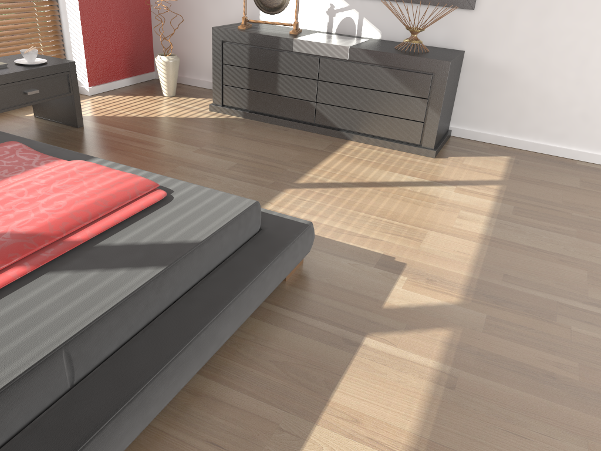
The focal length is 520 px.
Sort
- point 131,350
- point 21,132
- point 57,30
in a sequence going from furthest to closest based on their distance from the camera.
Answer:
point 57,30, point 21,132, point 131,350

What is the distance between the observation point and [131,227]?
169 centimetres

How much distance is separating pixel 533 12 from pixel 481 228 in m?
1.69

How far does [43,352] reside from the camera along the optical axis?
1165 mm

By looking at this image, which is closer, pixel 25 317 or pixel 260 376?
pixel 25 317

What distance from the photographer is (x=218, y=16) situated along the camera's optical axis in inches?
168

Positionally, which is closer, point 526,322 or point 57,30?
point 526,322

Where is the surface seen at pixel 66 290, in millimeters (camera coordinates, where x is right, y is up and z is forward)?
(-616, -171, 1370)

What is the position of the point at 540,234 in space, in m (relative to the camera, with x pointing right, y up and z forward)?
(1.16, -0.04, 2.52)

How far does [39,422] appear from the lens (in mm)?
1145

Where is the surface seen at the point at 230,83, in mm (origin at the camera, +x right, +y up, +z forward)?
(-516, 1043, 3831)

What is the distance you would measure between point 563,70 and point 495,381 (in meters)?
2.55

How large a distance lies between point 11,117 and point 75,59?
2.61ft

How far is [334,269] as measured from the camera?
212cm

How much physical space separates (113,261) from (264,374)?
560 mm

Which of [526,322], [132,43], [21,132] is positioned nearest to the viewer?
[526,322]

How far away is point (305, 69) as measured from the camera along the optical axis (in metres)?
3.53

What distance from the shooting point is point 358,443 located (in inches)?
54.2

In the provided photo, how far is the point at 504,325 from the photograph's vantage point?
187cm

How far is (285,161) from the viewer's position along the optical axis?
316 cm

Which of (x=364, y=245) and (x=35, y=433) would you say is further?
(x=364, y=245)

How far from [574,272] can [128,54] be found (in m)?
3.80

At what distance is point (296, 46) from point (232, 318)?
2.42 metres
